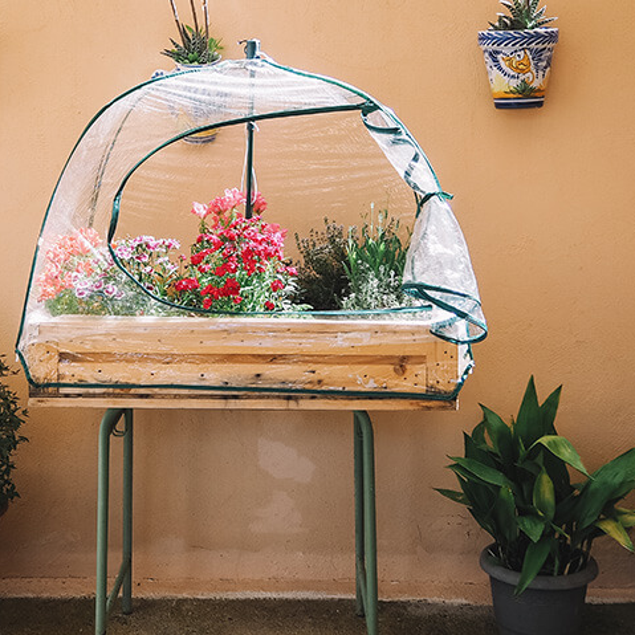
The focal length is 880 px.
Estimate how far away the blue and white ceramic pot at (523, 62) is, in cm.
312.3
